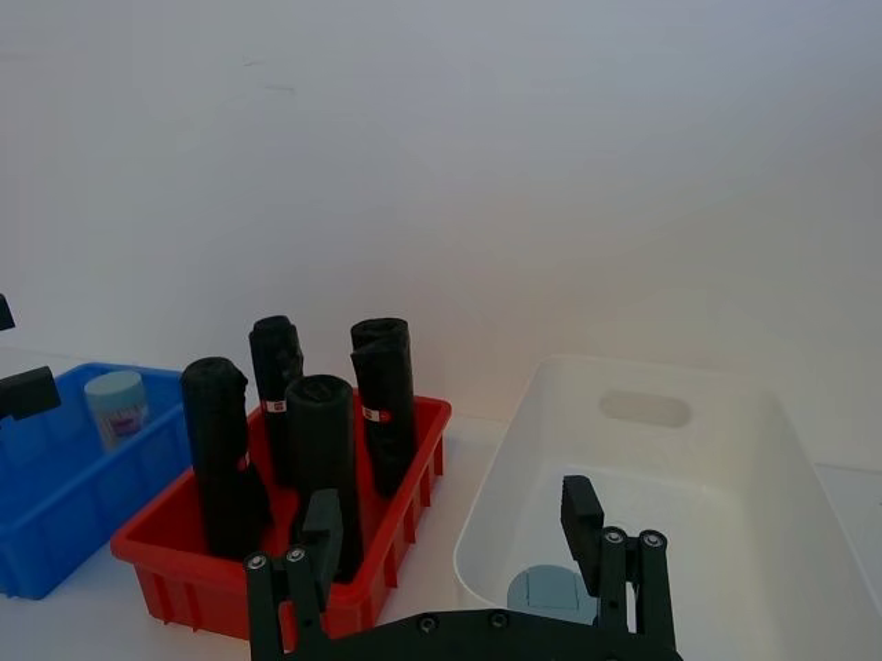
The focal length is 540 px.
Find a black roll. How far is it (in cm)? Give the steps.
Location: (234, 503)
Opposite edges: (193, 464), (246, 454)
Apparent span = sqrt((246 - 193)^2 + (464 - 454)^2) = 54 px
Physical span ≈ 3.6 cm
Distance from the camera = focal length * physical span / apparent span = 540 * 3.6 / 54 = 36.0 cm
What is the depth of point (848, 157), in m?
0.436
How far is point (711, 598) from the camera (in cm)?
38.2
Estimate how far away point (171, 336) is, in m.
0.707
